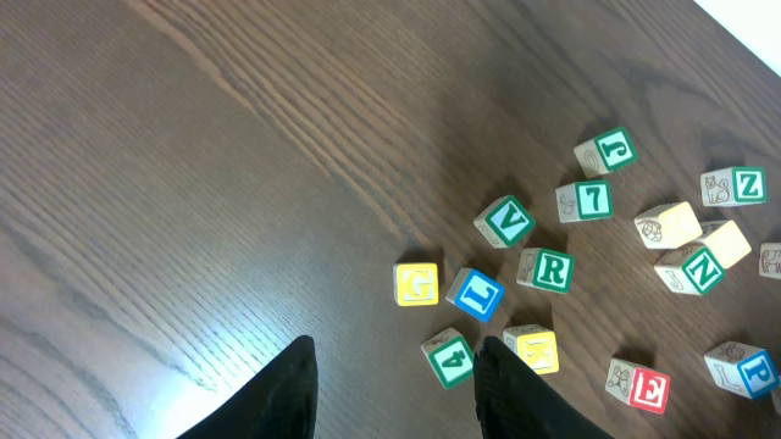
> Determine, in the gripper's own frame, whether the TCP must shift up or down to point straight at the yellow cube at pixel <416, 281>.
down
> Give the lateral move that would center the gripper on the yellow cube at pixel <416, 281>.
1.7 centimetres to the right
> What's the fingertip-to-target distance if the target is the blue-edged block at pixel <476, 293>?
21.0 centimetres
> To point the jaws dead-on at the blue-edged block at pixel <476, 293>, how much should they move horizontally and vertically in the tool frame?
6.2 centimetres to the right / 10.6 centimetres down
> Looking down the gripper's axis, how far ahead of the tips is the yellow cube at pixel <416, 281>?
17.1 centimetres
